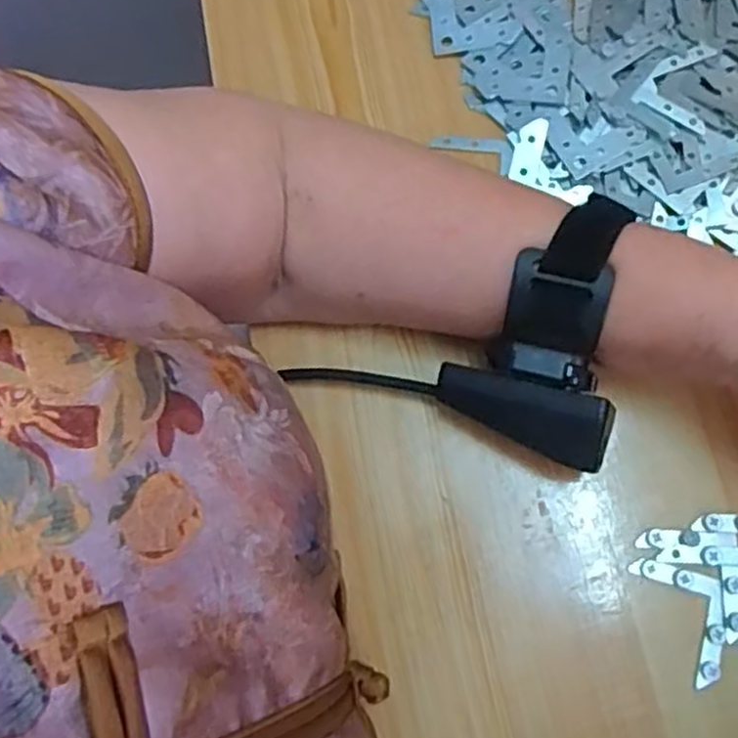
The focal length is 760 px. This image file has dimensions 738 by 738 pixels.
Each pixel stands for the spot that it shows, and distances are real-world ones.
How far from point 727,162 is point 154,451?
290 millimetres

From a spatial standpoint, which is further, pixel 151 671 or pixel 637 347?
pixel 637 347

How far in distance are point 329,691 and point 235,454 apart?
0.258 feet

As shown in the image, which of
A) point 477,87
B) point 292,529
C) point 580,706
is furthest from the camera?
point 477,87

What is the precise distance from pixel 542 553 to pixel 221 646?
0.16m

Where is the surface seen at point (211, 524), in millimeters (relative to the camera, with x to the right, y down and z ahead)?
(-39, 39, 204)

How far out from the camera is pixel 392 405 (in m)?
0.34

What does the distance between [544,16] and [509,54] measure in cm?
3.0

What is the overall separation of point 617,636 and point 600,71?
0.853 ft

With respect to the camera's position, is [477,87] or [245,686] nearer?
[245,686]

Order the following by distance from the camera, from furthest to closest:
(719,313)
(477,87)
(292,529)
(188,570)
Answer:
(477,87), (719,313), (292,529), (188,570)

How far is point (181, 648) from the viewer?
7.82 inches

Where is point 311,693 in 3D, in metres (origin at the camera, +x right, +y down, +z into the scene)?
(-0.015, 0.091, 0.227)

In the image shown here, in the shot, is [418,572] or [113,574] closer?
[113,574]

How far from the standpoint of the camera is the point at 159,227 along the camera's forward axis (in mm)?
250

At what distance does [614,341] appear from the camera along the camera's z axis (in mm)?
273

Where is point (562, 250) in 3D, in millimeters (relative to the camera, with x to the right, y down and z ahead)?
(71, -44, 268)

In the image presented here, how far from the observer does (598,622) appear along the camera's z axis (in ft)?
1.02

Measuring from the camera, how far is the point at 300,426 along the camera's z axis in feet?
0.80

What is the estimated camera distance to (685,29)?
358 millimetres

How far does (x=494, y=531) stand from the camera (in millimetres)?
324

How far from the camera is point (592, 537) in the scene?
31.9cm

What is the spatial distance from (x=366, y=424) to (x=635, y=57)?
8.85 inches
